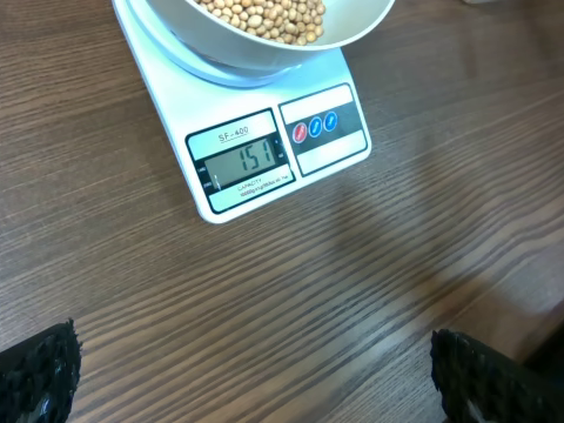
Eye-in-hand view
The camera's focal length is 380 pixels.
the bowl near (242, 41) side relative to gripper (left/right): left
the scale near (276, 146) sideways correction: right: 8 mm
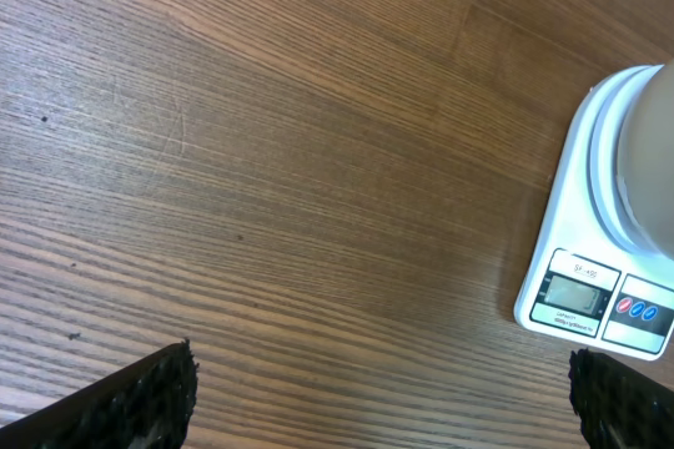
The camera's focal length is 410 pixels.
the display near (577, 296) side relative to gripper (left/right): right
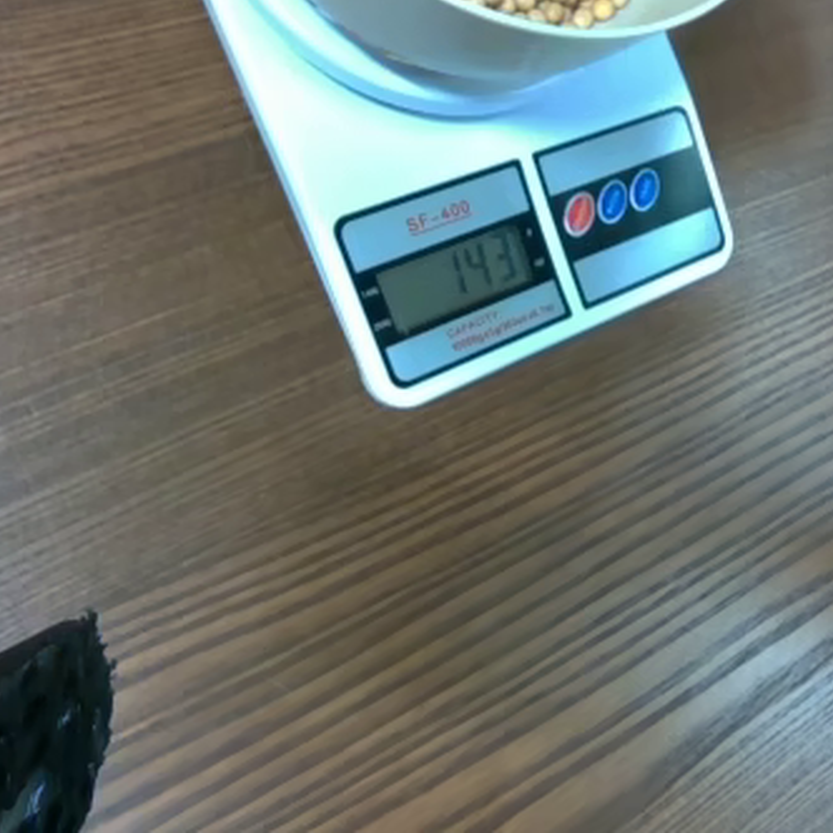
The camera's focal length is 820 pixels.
the bowl near (430, 36) side relative to gripper (left/right): left
